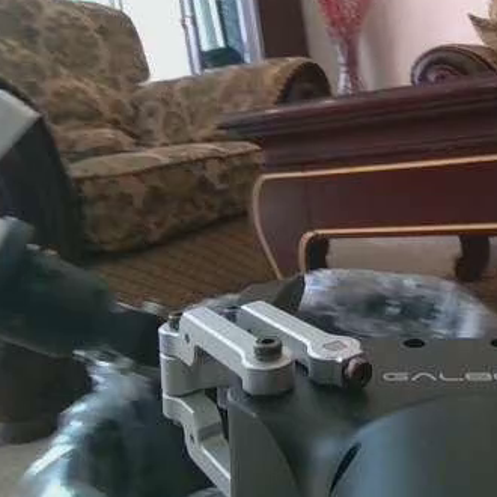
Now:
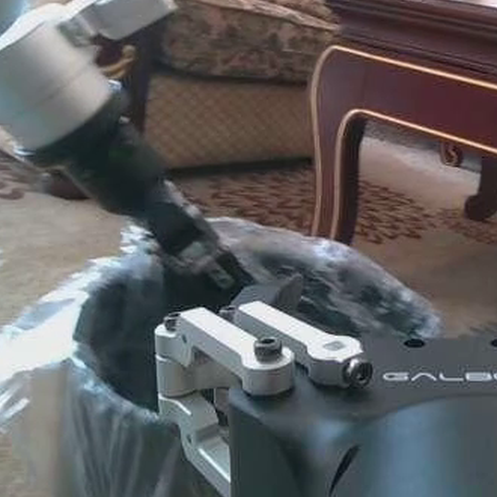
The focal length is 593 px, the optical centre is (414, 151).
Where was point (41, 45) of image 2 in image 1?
out of view
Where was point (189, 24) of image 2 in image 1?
[107, 203]
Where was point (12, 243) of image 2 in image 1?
out of view
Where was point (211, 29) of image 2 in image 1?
[133, 198]
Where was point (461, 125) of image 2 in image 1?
[422, 213]
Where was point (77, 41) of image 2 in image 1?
moved
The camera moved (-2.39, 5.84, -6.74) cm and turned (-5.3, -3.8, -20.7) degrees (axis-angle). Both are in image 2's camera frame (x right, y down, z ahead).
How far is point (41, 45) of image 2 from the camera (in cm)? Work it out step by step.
Match in image 1: out of view, so can't triangulate
Estimated depth ≈ 31.4 cm
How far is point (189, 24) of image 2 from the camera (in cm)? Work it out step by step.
Match in image 1: (107, 203)
Lens distortion: small
Without the rotation = (107, 203) rotated by (5.3, 3.8, 20.7) degrees = (164, 47)
Parallax in x = 164 − 189 = -25 px
Pixels from centre = 164 − 414 = -250 px
Depth = (focal length × move right − pixels from centre × move ahead) / parallax = (593 × (-2.39) − (-250) × (-6.74)) / (-25) = (-1417.27 − 1685) / (-25) = -3102.27 / (-25) = 124.1 cm
